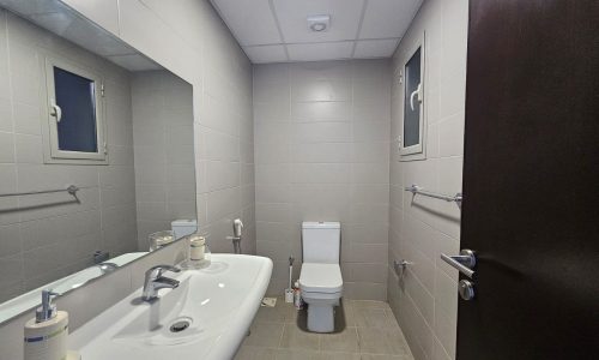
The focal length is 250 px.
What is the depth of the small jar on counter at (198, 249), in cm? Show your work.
Edges: (197, 235), (197, 261)
True size ~ 12.7 cm
Size in pixels = 261 - 235 = 26 px
Distance from the camera = focal length * true size / size in pixels = 250 * 12.7 / 26 = 122.1 cm
